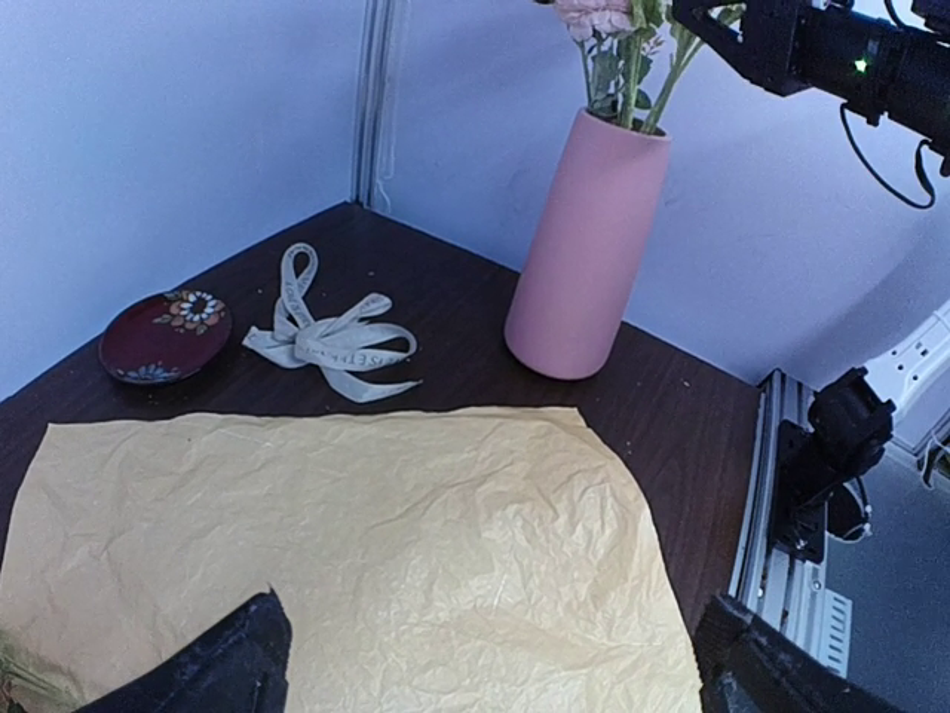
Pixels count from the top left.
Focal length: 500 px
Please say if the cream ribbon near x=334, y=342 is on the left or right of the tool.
left
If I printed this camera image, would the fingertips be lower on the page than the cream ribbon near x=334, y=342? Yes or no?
yes
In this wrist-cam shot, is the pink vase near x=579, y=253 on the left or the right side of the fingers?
right
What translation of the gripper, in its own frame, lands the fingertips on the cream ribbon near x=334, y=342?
left 6.5 inches; down 3.6 inches; forward 15.9 inches
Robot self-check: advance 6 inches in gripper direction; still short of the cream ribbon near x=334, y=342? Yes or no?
yes
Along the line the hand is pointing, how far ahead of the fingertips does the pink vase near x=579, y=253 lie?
about 15.2 inches
